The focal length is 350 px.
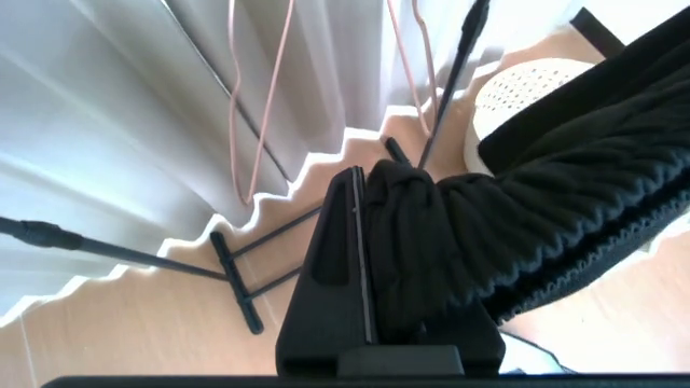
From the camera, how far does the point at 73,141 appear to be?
0.710 metres

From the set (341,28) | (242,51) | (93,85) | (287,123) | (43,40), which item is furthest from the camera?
(287,123)

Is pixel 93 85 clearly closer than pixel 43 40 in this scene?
No

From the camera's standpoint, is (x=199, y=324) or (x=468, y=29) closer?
(x=468, y=29)

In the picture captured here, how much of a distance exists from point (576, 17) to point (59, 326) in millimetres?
2394

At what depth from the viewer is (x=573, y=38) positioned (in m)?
1.538

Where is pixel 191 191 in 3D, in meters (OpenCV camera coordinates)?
(-0.473, -0.007, 1.110)

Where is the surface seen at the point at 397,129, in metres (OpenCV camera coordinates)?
(0.222, -0.258, 1.440)

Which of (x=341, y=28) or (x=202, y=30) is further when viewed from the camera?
(x=341, y=28)

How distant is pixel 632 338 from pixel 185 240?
5.127ft

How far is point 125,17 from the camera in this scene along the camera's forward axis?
558 mm

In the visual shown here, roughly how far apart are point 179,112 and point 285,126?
0.345 metres

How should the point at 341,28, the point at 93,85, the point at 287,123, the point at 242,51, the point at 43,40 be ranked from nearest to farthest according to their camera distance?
the point at 43,40 → the point at 93,85 → the point at 242,51 → the point at 341,28 → the point at 287,123

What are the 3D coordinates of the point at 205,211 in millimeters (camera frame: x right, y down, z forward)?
(-492, 66, 1275)

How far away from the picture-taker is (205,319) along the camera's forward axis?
1.257m

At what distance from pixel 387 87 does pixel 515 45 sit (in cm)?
66.1

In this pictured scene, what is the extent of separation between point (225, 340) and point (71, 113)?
87.8 cm

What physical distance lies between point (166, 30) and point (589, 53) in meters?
1.661

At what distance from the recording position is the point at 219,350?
3.989 feet

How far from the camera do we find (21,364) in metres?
1.250

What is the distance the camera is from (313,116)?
1109 millimetres

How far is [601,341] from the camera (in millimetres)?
1130

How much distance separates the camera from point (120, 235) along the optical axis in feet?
3.631
